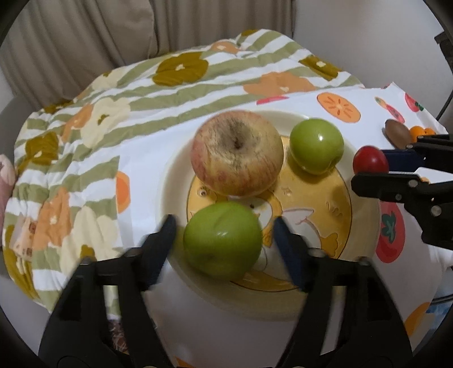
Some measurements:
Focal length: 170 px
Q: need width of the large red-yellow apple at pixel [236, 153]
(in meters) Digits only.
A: 0.067
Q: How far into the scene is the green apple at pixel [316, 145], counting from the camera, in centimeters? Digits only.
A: 13.0
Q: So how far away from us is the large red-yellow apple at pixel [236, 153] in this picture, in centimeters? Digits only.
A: 11.3
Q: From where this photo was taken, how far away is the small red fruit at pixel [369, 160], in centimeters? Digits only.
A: 8.9
